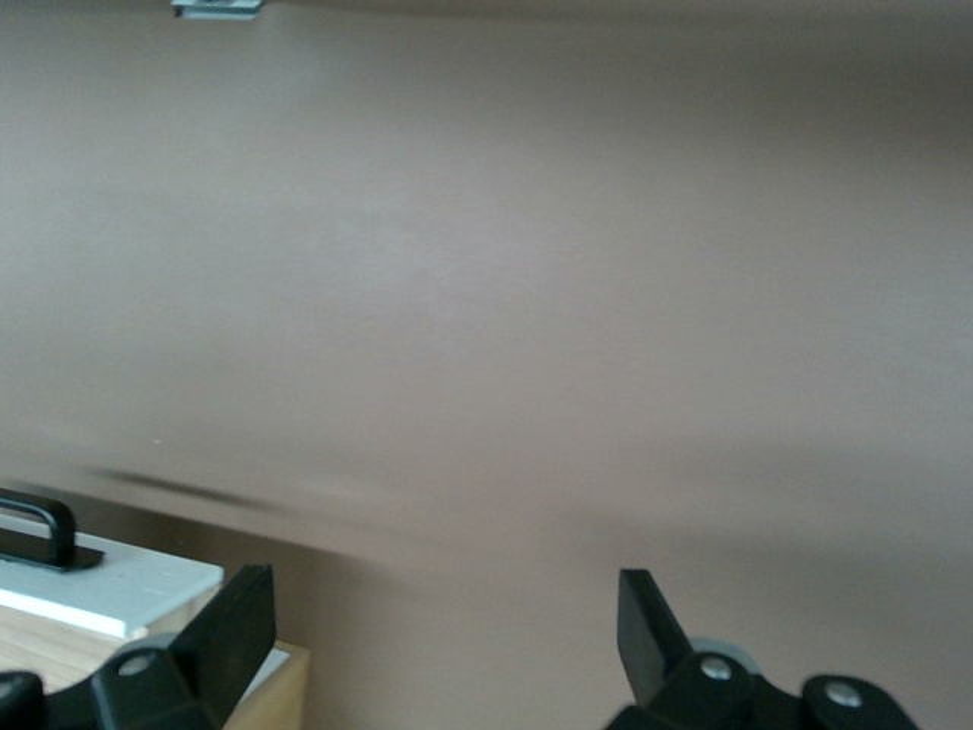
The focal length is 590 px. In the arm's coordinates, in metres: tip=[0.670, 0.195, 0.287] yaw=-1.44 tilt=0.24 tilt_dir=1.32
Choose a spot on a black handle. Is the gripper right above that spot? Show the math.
Black handle: pixel (61, 533)
Spot straight below the gripper: (555, 436)
Offset right in the image ≈ -0.281 m
Offset up in the image ≈ -0.042 m
Image right, in the arm's axes = (cos(yaw), sin(yaw)) = (cos(-1.44), sin(-1.44)) = (0.130, -0.991)
Image up, in the arm's axes = (-sin(yaw), cos(yaw)) = (0.991, 0.130)
Move = offset right · image right + offset up · image up = -0.281 · (0.130, -0.991) + (-0.042) · (0.991, 0.130) = (-0.078, 0.273) m
New position = tip + move = (0.670, 0.195) + (-0.078, 0.273) = (0.592, 0.468) m
Distance to move = √((-0.078)² + 0.273²) = 0.284 m
Lined up (within 0.02 m)? 0.284 ≥ 0.02, so no
